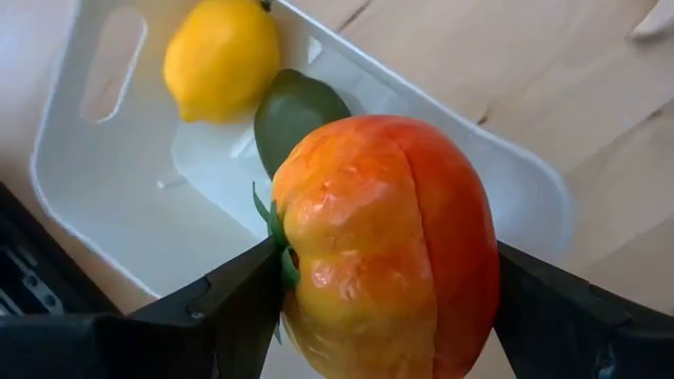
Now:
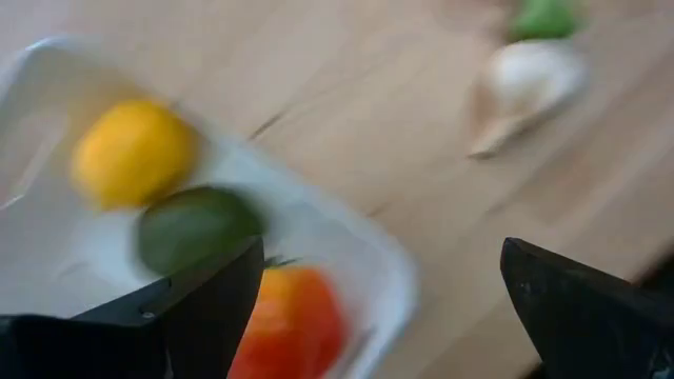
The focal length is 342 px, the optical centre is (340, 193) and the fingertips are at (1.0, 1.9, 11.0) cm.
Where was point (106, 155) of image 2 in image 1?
[197, 52]
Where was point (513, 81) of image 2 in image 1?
out of view
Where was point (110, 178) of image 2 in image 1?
[202, 80]
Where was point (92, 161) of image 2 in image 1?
[183, 61]
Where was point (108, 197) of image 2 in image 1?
[205, 102]
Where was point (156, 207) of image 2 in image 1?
[261, 106]
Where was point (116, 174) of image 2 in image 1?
[208, 75]
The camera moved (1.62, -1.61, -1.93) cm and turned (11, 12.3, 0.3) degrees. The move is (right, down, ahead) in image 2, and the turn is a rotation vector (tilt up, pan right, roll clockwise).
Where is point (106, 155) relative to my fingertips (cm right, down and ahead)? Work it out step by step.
In image 1: (197, 52)
Lens distortion: small
Corrected for the turn = (197, 52) rotated by (-11, -12.3, -0.3) degrees = (113, 113)
Parallax in y = 113 - 155 = -42 px
Pixels from centre = 113 - 193 = -80 px
Depth = (focal length · move down - pixels from centre · move ahead) / parallax = (342 · (-1.61) - (-80) · (-1.93)) / (-42) = (-550.62 - 154.4) / (-42) = -705.02 / (-42) = 16.8 cm
Right of the camera = (x - centre x) · depth / focal length = (106 - 340) · 16.8 / 342 = -11.5 cm
Down from the camera = (y - centre y) · depth / focal length = (155 - 193) · 16.8 / 342 = -1.9 cm
Offset = (right, down, depth) - fingertips = (-11.5, -1.9, 16.8) - (1.0, 1.9, 11.0) = (-12.5, -3.8, 5.8) cm
Would closing now pinch that exact spot? no
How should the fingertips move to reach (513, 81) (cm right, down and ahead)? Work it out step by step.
In image 1: out of view, so can't triangulate
Depth ≈ 18.4 cm
Right of the camera = (x - centre x) · depth / focal length = (513 - 340) · 18.4 / 342 = 9.3 cm
Down from the camera = (y - centre y) · depth / focal length = (81 - 193) · 18.4 / 342 = -6.0 cm
Offset = (right, down, depth) - fingertips = (9.3, -6.0, 18.4) - (1.0, 1.9, 11.0) = (8.3, -7.9, 7.4) cm
Would closing now pinch that exact spot? no
